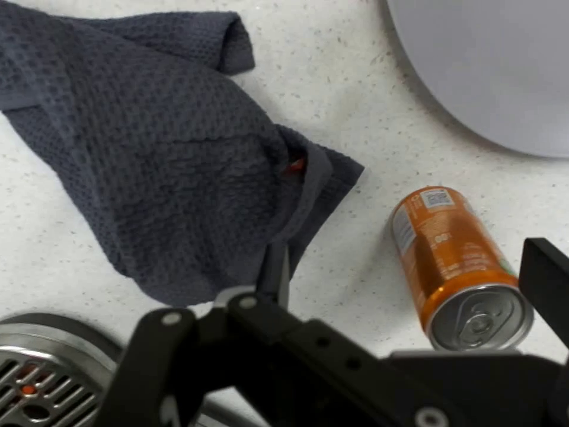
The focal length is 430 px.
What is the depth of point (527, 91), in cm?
26.2
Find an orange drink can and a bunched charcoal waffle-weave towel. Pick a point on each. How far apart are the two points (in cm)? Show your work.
Orange drink can: pixel (450, 255), depth ≈ 23.1 cm
Bunched charcoal waffle-weave towel: pixel (159, 154), depth ≈ 19.8 cm
Difference in the image plane ≈ 15.1 cm
Depth difference = 23.1 - 19.8 = 3.3 cm
Total distance = √(difference in the image plane² + depth difference²) = √(15.1² + 3.3²) = 15.5 cm
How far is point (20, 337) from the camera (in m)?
0.306
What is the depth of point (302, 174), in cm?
24.1
